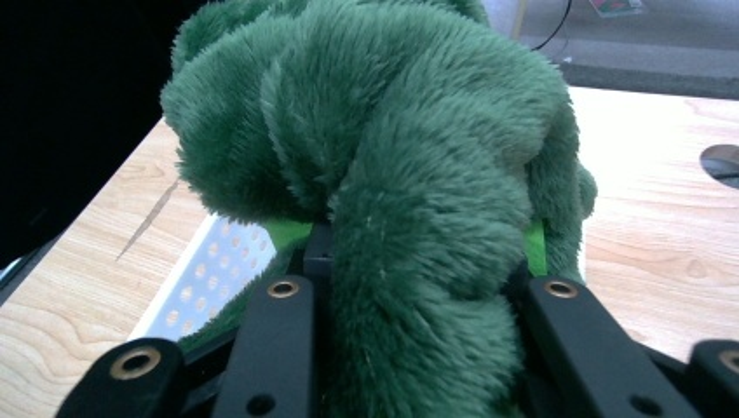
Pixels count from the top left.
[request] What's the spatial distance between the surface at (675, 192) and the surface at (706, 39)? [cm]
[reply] About 155.3 centimeters.
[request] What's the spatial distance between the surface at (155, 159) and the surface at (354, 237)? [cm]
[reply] About 38.4 centimeters.
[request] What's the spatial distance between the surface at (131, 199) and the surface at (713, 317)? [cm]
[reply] About 46.8 centimeters.
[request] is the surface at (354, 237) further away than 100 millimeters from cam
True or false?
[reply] False.
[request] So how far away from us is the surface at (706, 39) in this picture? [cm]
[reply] About 135.3 centimeters.
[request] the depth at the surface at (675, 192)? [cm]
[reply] About 29.7 centimeters.
